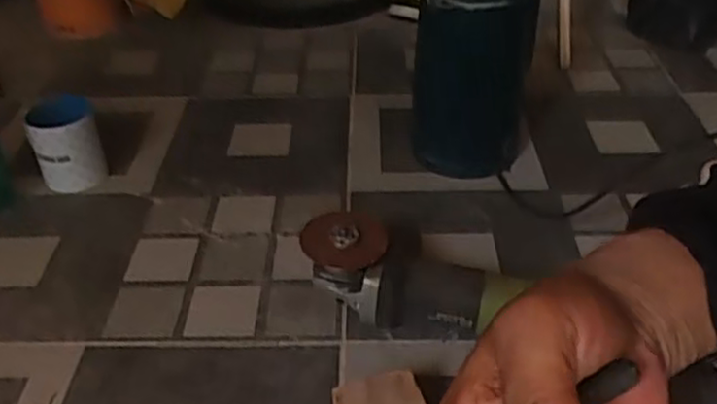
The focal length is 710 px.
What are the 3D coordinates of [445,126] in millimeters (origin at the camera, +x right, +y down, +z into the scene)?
(129, -111, 1055)

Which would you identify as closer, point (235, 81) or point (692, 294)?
point (692, 294)

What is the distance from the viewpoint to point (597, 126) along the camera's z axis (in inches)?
40.05

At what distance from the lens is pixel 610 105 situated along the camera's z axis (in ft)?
3.53

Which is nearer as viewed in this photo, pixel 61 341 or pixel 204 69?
pixel 61 341

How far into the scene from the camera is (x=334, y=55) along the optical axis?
126.0 cm

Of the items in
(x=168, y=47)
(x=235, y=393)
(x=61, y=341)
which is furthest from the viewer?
(x=168, y=47)

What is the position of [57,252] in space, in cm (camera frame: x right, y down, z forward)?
(-35.4, 6.0, 83.9)

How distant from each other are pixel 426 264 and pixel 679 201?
0.38 metres

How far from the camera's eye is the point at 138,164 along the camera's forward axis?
968 mm

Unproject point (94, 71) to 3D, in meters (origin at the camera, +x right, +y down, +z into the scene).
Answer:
(-0.498, -0.247, 1.345)

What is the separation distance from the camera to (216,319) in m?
0.74

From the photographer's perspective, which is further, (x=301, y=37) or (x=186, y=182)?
(x=301, y=37)

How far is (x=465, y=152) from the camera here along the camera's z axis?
1105mm

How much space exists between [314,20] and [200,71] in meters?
0.30

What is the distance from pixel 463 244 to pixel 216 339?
297 millimetres

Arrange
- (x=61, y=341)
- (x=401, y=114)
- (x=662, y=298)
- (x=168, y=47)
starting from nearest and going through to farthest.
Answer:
(x=662, y=298), (x=61, y=341), (x=401, y=114), (x=168, y=47)

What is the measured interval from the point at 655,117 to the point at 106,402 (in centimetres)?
85.4

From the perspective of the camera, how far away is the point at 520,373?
0.24 metres

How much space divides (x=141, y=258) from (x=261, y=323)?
0.625ft

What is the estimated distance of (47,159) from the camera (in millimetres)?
935

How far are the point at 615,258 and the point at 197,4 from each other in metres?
1.14

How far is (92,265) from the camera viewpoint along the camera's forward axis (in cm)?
81.5
